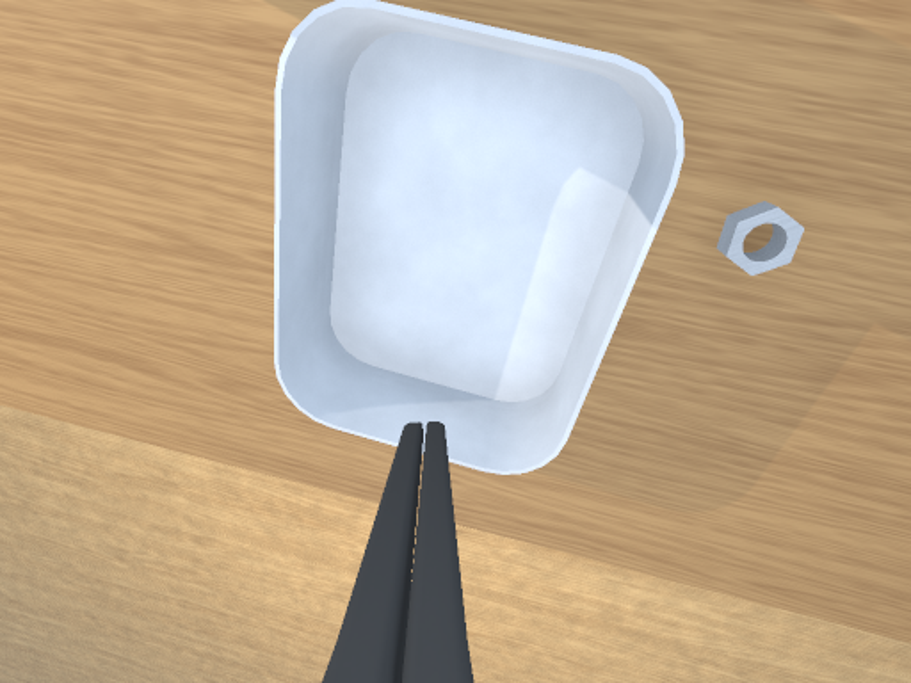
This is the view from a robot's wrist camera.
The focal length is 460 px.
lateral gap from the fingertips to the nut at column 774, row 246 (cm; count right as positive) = 18.2
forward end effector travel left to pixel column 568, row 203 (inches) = 6.8
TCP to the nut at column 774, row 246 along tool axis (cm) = 14.8
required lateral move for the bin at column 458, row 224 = right
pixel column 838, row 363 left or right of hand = right
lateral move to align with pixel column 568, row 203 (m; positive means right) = 0.073
